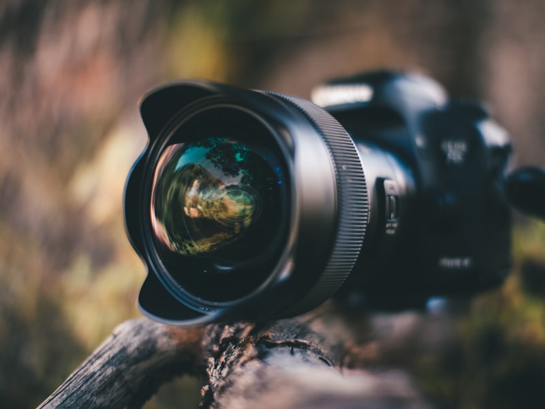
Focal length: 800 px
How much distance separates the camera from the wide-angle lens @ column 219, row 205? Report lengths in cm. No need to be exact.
It's 31 cm away.
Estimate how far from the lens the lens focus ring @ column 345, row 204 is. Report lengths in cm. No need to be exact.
Around 31 cm.
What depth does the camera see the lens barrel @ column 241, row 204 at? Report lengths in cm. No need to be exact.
Looks like 31 cm.
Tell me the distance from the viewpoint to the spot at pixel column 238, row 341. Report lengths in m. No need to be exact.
0.33 m.
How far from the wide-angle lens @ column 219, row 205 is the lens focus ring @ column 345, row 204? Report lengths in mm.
About 49 mm apart.
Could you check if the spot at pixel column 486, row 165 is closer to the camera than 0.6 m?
Yes.
